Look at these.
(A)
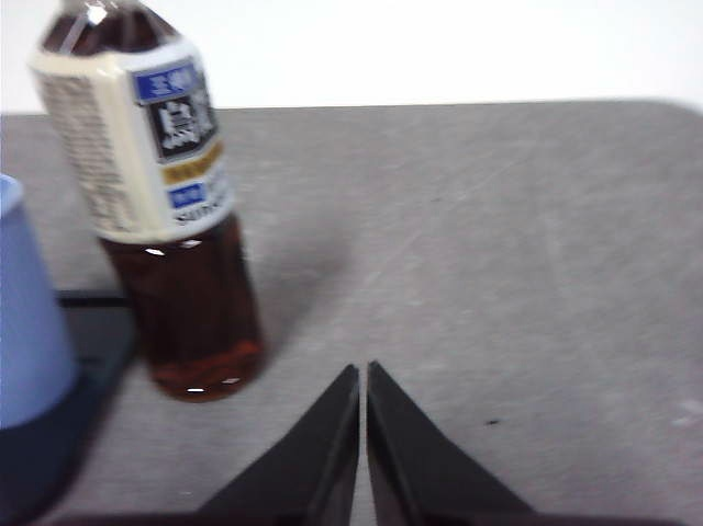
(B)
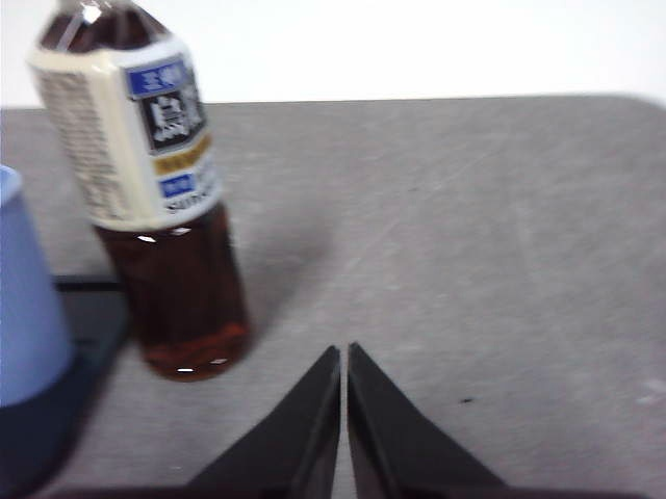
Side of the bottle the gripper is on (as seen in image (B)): right
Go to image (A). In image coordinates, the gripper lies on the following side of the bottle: right.
